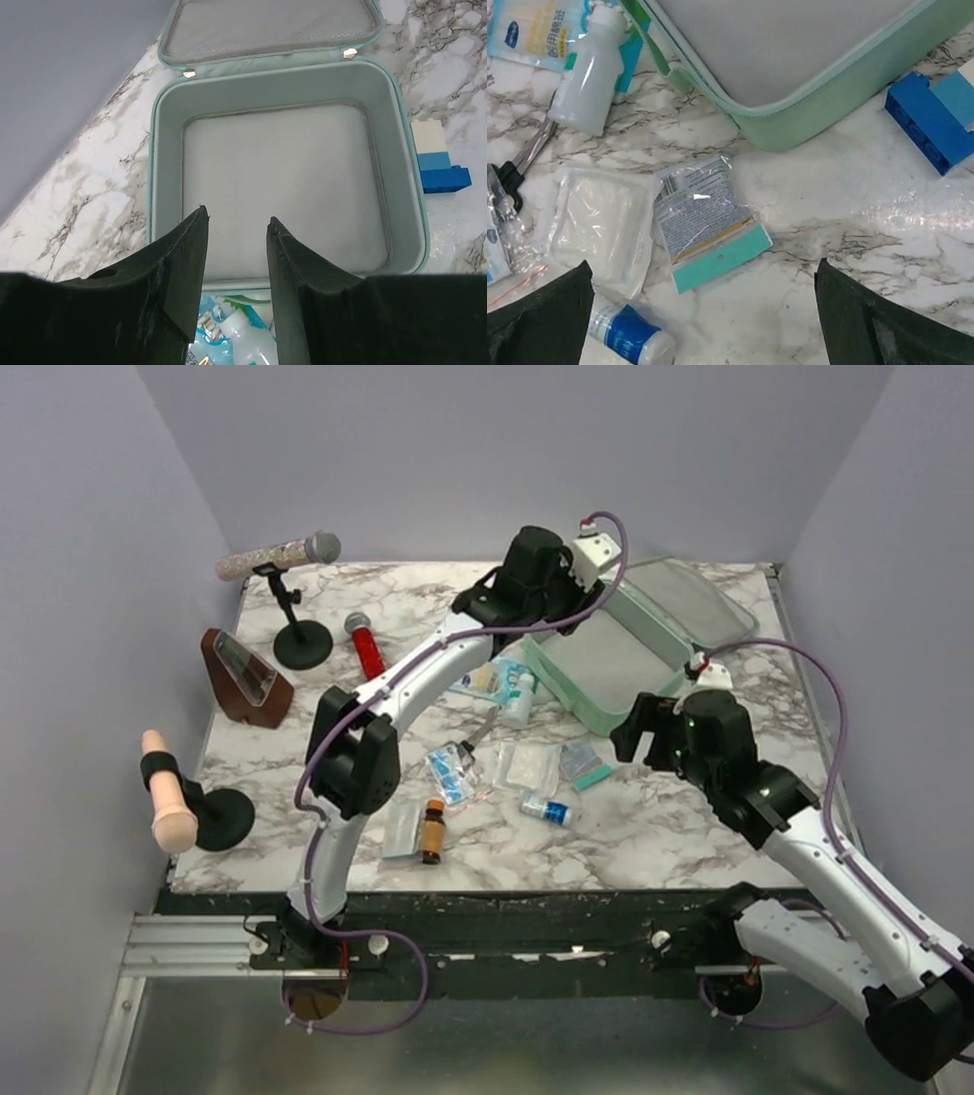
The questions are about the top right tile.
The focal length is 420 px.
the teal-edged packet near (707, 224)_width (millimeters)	67
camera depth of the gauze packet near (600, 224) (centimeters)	33.5
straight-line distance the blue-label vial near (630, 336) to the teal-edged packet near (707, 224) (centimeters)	10.0
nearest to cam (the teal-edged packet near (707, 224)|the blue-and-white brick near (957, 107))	blue-and-white brick
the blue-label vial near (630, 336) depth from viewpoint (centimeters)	30.8
